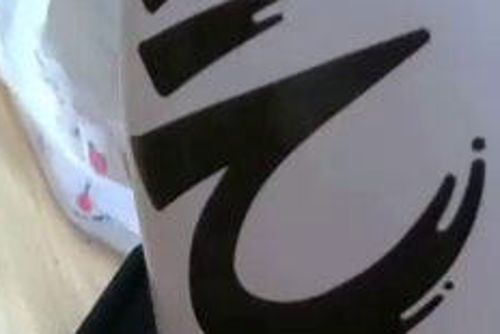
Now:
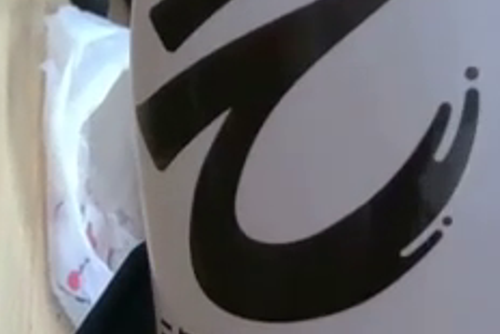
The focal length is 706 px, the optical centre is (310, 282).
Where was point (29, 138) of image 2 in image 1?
out of view
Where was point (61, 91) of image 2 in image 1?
out of view
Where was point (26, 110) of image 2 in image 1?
out of view
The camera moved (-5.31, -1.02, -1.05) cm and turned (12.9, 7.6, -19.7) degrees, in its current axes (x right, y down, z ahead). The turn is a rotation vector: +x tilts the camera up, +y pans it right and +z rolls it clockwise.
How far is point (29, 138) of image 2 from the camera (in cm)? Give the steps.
Match in image 1: out of view, so can't triangulate
Estimated depth ≈ 50.8 cm
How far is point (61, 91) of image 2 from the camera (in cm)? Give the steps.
Match in image 1: out of view, so can't triangulate
Estimated depth ≈ 49.6 cm
